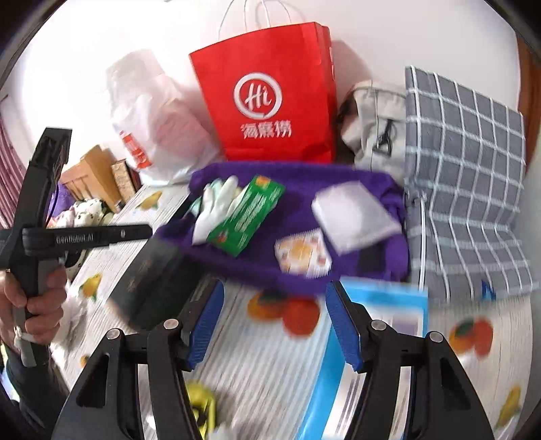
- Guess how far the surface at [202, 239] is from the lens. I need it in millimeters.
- Approximately 287 millimeters
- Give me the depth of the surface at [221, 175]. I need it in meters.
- Approximately 0.393 meters
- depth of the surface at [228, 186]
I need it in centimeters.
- Approximately 29.8 centimeters
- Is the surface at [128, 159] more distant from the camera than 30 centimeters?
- Yes
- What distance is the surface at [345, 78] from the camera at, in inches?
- Approximately 12.5 inches
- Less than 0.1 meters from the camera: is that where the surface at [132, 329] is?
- No
